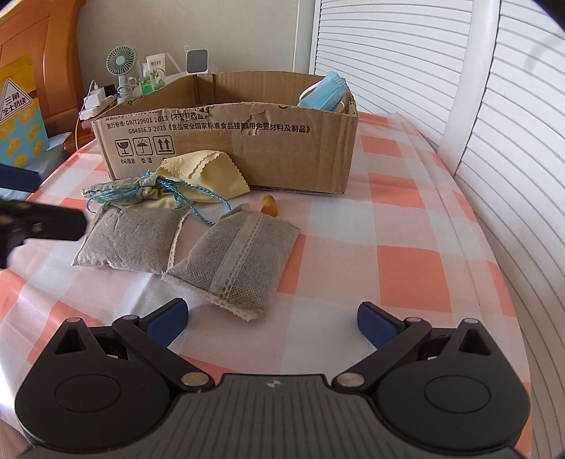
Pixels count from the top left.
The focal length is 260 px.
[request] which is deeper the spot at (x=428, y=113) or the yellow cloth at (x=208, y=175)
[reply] The spot at (x=428, y=113).
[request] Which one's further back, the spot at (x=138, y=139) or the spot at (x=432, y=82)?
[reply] The spot at (x=432, y=82).
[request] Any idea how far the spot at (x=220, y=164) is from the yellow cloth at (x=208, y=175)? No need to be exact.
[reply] ~13 mm.
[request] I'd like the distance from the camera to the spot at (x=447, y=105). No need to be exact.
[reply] ~342 mm.
